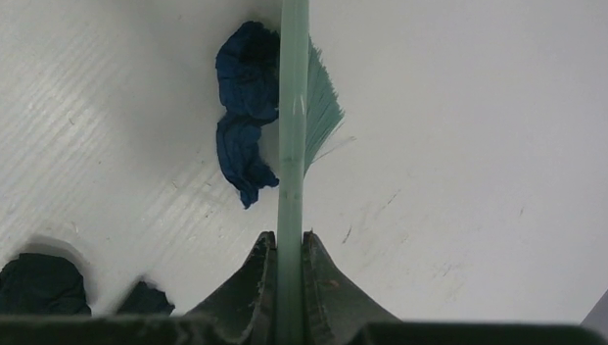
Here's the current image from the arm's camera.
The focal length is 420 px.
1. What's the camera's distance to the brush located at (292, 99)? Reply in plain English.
It's 12.4 cm away.
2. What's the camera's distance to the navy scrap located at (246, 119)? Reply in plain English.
It's 23.8 cm away.
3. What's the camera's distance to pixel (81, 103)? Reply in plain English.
It's 21.1 cm away.
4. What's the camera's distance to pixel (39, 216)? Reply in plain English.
It's 21.5 cm away.
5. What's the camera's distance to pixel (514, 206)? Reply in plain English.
It's 34.6 cm away.
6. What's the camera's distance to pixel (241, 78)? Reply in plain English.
It's 22.7 cm away.
